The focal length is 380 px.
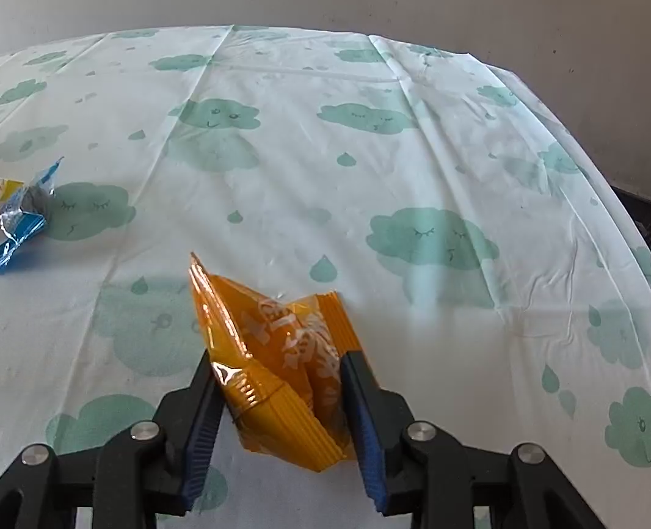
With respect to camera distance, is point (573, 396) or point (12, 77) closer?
point (573, 396)

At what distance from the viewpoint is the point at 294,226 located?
174 mm

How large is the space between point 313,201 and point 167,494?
153mm

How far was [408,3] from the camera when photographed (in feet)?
2.87

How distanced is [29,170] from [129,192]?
0.288ft

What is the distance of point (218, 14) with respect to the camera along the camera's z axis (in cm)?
88.1

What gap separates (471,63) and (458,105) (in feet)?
0.57

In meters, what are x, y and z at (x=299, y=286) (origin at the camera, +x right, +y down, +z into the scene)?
(-0.011, 0.009, 0.153)

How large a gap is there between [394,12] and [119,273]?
1.09 metres

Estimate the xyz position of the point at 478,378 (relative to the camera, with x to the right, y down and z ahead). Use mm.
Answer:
(62, 45, 136)

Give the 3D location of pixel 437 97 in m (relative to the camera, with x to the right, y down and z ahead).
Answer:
(0.105, -0.149, 0.306)

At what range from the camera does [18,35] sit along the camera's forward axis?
0.78 meters

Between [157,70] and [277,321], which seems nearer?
[277,321]

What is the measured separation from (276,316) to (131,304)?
7.2cm

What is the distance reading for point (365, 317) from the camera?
14.8 centimetres

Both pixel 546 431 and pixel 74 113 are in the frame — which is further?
pixel 74 113

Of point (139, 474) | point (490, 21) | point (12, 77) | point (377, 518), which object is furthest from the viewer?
point (490, 21)

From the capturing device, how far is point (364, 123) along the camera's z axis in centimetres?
25.1

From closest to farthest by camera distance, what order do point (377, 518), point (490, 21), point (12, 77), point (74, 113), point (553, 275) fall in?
1. point (377, 518)
2. point (553, 275)
3. point (74, 113)
4. point (12, 77)
5. point (490, 21)

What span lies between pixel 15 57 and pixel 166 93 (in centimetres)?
35.9

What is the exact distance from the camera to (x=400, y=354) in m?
0.14

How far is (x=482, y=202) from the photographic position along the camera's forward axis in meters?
0.21

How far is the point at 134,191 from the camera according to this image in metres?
0.18
